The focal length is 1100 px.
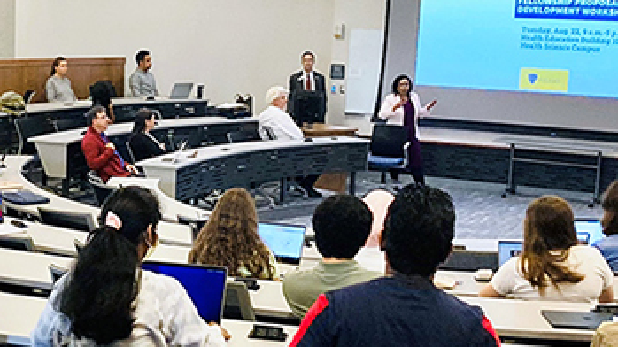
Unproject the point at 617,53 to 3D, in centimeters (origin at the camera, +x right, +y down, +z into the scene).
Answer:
(354, -137, 1324)

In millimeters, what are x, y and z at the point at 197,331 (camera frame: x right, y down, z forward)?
(-324, 461, 3175)

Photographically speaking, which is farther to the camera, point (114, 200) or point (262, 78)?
point (262, 78)

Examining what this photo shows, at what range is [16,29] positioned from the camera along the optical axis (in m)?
14.8

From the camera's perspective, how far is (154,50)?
50.5 ft

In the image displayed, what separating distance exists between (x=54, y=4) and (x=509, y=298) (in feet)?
37.2

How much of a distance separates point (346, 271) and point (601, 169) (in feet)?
30.8

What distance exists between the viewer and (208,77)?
1541 cm

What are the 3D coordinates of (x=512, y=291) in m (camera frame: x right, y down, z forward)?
(0.88, 0.51, 4.85)

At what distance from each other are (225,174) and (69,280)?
7475mm

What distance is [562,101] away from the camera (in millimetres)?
13593

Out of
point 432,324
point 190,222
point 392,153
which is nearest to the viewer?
point 432,324

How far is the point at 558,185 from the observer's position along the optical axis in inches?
509

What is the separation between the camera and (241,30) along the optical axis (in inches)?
598

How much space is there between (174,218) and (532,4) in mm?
7559

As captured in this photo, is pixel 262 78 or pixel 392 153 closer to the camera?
pixel 392 153

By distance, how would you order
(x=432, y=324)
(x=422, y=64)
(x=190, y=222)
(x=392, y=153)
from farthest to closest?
(x=422, y=64) → (x=392, y=153) → (x=190, y=222) → (x=432, y=324)

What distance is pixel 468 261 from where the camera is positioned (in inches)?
284

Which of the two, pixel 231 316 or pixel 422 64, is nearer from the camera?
pixel 231 316

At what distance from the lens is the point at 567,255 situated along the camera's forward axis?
4.77 m

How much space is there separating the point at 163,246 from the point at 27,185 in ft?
8.82

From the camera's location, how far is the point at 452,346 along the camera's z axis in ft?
9.23

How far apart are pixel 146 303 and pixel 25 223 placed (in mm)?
3295
